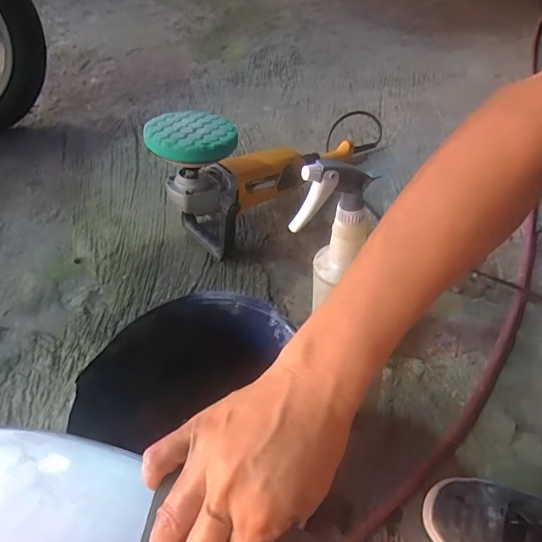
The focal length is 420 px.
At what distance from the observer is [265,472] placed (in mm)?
231

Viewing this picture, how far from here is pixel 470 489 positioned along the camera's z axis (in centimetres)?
47.7

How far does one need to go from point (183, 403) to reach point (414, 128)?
2.915 ft

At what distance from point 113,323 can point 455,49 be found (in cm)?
130.4

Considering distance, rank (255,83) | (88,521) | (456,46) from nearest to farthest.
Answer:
(88,521) → (255,83) → (456,46)

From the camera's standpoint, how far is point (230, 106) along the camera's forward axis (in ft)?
3.732

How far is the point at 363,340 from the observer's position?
25.9 centimetres

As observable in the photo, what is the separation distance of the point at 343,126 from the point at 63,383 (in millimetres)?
809

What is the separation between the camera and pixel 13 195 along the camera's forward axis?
91.3 cm

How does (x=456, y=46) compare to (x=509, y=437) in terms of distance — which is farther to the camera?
(x=456, y=46)

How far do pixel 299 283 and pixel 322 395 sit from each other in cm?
47.3

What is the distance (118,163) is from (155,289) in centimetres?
39.2

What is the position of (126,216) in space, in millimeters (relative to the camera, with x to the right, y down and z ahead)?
(-297, -112, 852)

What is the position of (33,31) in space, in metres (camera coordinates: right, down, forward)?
(-0.558, -0.563, 0.977)

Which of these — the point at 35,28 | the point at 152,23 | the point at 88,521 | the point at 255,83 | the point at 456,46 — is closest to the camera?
the point at 88,521

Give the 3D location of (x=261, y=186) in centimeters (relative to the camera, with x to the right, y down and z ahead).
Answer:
(-1.6, -14.9, 73.2)

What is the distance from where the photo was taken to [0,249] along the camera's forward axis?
0.809m

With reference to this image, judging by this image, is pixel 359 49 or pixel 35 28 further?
pixel 359 49

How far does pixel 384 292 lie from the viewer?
0.871 ft

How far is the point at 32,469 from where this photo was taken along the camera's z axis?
0.310 m

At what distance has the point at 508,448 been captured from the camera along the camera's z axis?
1.761ft

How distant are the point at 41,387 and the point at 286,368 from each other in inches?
20.04

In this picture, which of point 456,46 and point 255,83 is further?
point 456,46
